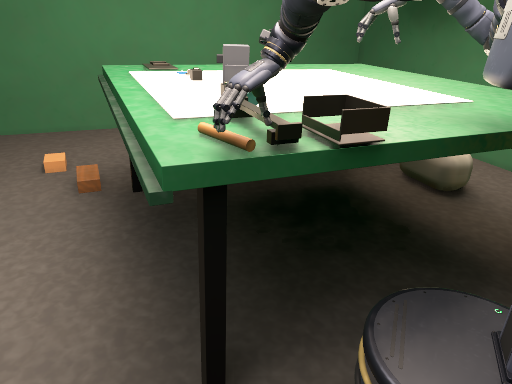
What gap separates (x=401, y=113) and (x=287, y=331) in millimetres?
833

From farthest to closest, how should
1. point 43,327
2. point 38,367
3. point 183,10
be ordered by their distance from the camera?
point 183,10, point 43,327, point 38,367

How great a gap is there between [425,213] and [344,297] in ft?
3.331

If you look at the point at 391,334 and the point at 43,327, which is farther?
the point at 43,327

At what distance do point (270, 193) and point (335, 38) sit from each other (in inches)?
103.15

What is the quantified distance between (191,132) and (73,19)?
2.998m

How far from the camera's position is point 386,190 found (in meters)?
2.591

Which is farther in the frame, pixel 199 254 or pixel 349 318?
pixel 349 318

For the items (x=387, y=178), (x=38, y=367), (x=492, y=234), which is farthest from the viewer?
(x=387, y=178)

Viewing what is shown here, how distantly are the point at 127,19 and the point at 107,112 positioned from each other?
846mm

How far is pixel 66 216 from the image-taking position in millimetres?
2094

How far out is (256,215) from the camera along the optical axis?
2.188m

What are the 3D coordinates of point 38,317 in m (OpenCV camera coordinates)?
(-0.774, 0.447, 1.396)

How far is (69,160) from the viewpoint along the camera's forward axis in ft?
9.479

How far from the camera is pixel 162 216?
213.6 cm

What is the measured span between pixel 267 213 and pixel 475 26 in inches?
53.42

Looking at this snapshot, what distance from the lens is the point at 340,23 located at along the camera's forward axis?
167.92 inches

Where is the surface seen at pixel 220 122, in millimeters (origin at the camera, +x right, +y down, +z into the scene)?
(-71, -139, 785)

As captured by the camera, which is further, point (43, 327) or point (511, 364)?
point (43, 327)

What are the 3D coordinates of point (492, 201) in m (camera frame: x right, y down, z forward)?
(1.502, 0.060, 2.490)

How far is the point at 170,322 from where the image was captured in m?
1.397

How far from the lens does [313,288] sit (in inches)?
63.26

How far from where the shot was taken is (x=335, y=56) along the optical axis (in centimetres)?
439.6
